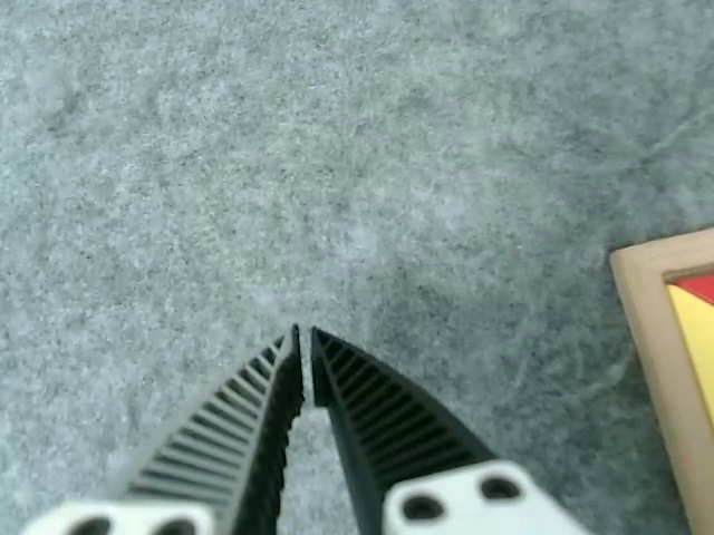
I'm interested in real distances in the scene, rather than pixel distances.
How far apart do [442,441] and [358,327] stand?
0.248 feet

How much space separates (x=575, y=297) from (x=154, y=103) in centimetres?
16.2

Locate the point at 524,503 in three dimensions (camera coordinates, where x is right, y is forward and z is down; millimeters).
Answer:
(23, 70, 31)

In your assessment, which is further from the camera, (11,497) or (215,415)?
(11,497)

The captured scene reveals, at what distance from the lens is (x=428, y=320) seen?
0.16m

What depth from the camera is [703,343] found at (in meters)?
0.13

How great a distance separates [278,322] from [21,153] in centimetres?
12.6

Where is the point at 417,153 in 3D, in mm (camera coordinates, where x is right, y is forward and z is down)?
(20, 166, -41)

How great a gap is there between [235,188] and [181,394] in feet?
0.24

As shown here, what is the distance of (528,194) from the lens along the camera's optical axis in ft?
0.51

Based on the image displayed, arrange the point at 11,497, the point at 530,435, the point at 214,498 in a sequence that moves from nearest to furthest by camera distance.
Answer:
the point at 214,498
the point at 530,435
the point at 11,497

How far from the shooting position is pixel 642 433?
0.460 ft

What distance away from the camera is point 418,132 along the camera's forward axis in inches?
6.57

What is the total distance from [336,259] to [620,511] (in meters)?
0.11

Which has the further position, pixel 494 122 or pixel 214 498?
pixel 494 122

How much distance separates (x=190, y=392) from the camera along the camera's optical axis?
0.17m

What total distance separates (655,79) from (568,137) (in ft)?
0.10

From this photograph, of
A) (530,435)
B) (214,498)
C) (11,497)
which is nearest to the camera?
(214,498)

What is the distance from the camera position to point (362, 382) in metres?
0.11

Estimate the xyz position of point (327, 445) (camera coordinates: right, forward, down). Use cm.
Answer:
(-1.0, 15.6, 5.2)

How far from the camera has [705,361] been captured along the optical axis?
0.13m

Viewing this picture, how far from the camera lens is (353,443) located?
0.09 metres

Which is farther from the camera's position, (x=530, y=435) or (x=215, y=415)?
(x=530, y=435)
